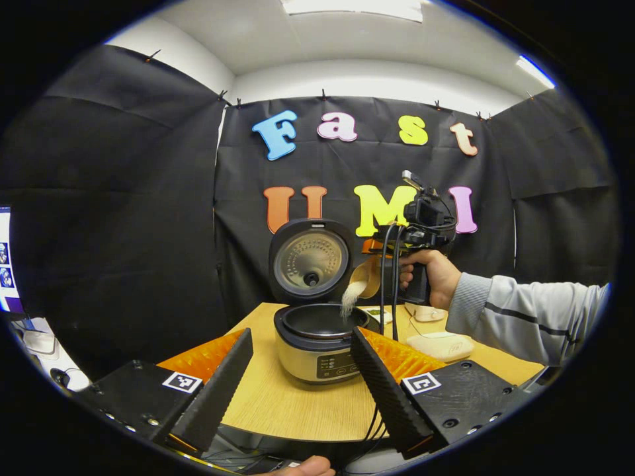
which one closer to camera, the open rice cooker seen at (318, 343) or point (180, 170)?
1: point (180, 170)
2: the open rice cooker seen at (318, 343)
2: the open rice cooker seen at (318, 343)
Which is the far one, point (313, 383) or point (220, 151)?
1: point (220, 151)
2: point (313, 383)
1: point (220, 151)
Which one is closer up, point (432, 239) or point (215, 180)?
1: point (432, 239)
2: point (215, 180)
1: point (432, 239)
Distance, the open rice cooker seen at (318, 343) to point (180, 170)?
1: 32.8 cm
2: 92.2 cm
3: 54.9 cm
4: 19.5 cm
2: 92.2 cm
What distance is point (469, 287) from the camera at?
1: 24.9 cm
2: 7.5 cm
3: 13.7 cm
1: 24.9 cm
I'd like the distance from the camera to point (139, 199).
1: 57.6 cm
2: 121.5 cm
1: 57.6 cm
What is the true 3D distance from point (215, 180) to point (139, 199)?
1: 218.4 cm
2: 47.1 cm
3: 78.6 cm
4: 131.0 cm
2: 47.1 cm
